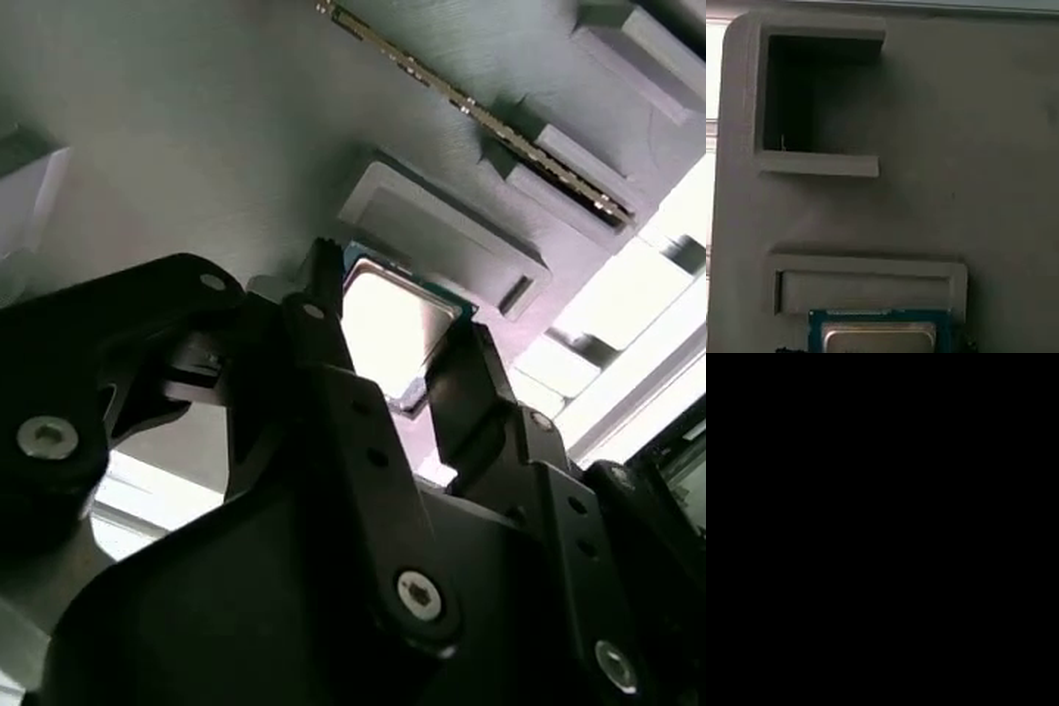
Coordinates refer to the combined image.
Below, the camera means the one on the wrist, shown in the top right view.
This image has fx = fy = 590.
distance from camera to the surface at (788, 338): 176 millimetres
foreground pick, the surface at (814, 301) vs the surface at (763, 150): The surface at (763, 150)
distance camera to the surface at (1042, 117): 181 millimetres
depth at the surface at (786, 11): 184 millimetres
